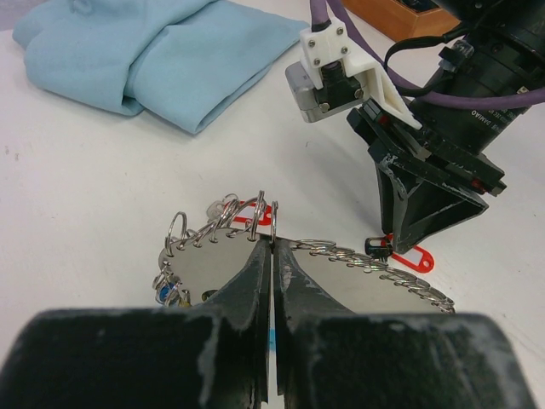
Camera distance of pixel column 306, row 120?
0.187 metres
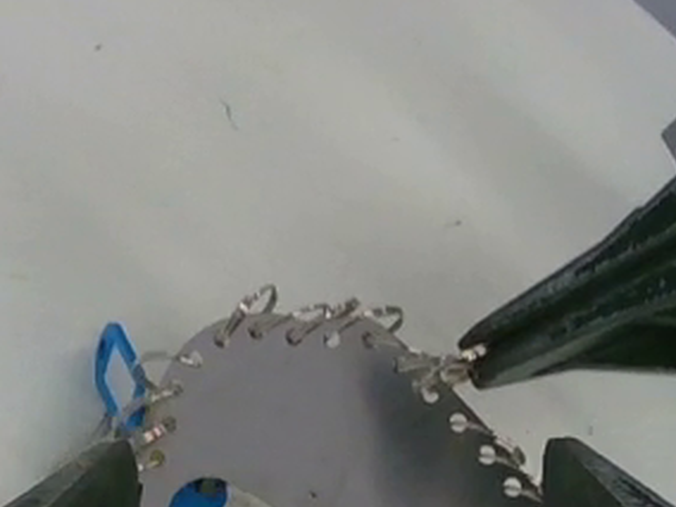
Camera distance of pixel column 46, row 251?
0.313 metres
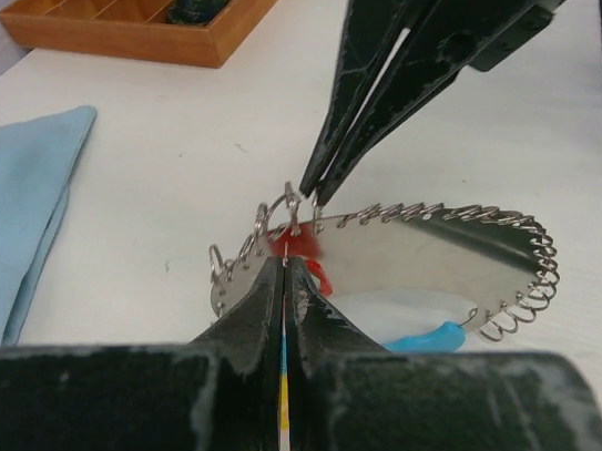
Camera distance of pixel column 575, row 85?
0.399 metres
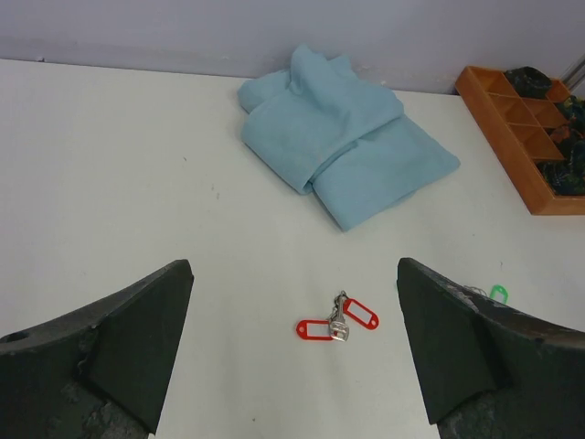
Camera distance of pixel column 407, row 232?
0.515 metres
